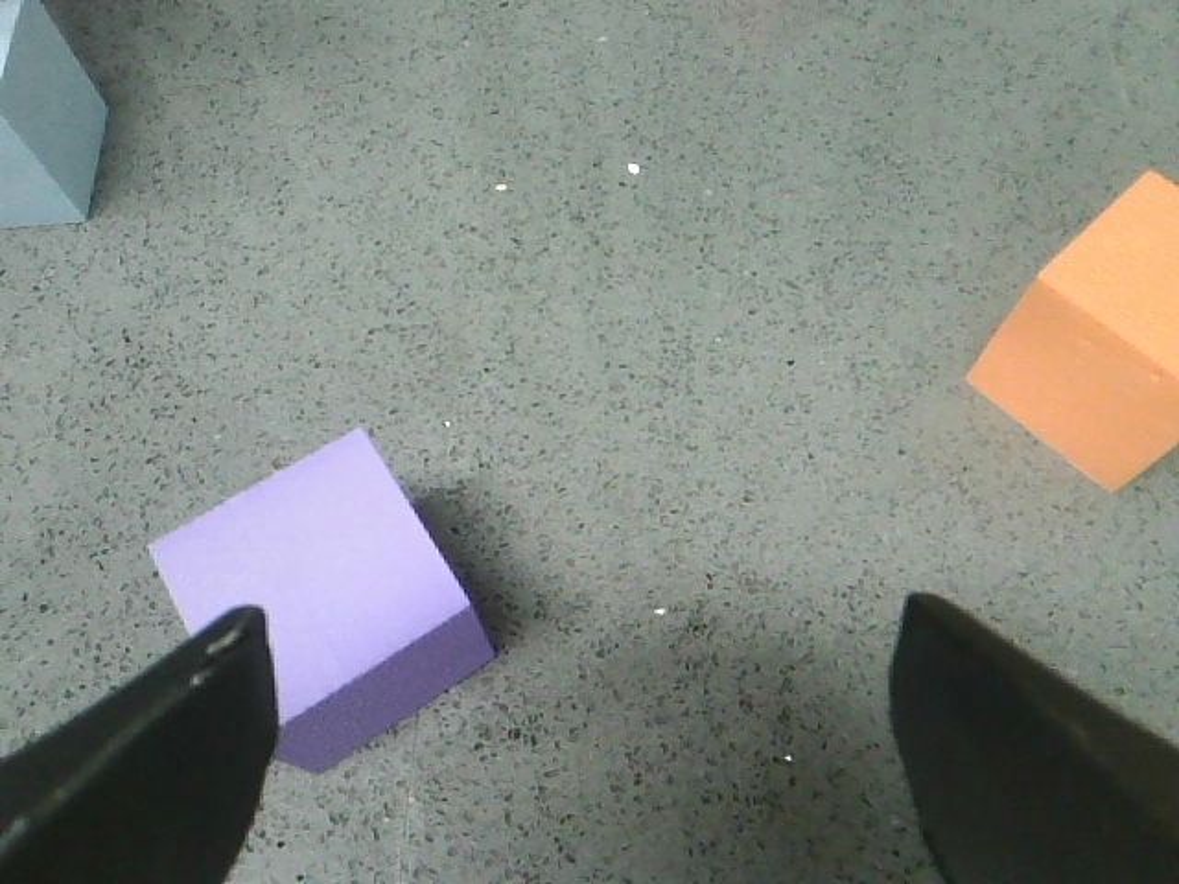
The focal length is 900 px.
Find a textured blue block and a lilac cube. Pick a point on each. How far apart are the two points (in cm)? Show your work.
Textured blue block: at (50, 105), depth ≈ 33.4 cm
Lilac cube: at (321, 544), depth ≈ 23.2 cm
Gap across the image ≈ 19.4 cm
Depth gap = 33.4 - 23.2 = 10.2 cm
Total distance = sqrt(gap across the image^2 + depth gap^2) = sqrt(19.4^2 + 10.2^2) = 21.9 cm
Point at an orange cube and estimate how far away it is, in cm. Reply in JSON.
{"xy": [1082, 360], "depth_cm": 27.1}
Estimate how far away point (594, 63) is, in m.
0.388
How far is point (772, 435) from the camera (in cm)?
30.9
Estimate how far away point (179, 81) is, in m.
0.386
